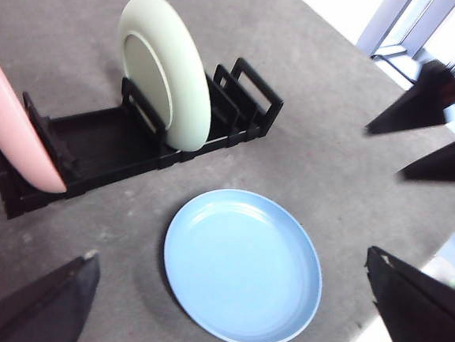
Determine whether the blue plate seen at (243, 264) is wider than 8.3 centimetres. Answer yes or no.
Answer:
yes
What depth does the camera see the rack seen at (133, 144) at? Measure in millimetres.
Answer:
509 millimetres
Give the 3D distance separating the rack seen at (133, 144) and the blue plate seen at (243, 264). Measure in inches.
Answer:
8.9 inches
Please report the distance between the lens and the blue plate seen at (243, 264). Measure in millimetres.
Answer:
452 millimetres
